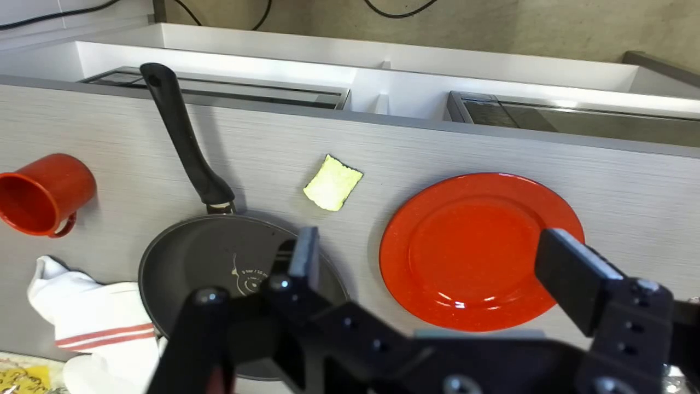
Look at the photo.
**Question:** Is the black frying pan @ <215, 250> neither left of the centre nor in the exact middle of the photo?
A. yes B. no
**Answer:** B.

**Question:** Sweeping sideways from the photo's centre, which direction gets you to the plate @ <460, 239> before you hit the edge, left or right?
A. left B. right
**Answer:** B.

